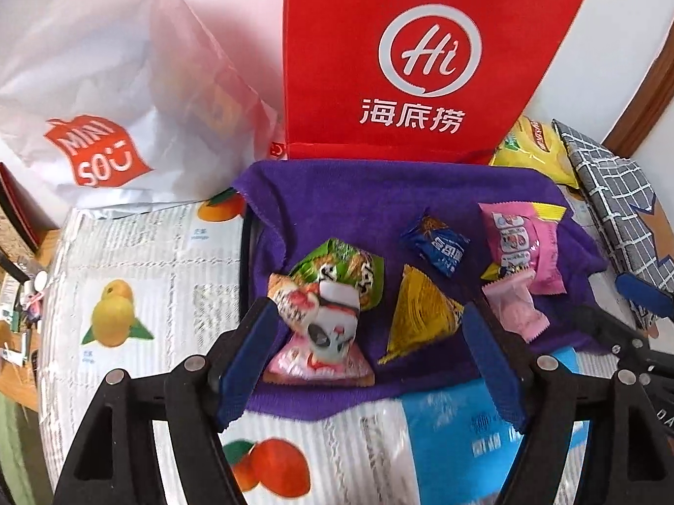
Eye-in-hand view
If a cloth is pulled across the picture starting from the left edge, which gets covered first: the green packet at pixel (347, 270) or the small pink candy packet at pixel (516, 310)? The green packet
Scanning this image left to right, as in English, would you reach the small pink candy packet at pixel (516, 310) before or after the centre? After
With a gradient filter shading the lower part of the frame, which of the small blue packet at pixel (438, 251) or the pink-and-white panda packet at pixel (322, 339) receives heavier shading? The pink-and-white panda packet
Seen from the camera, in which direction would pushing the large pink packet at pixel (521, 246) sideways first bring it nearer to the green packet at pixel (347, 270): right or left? Left
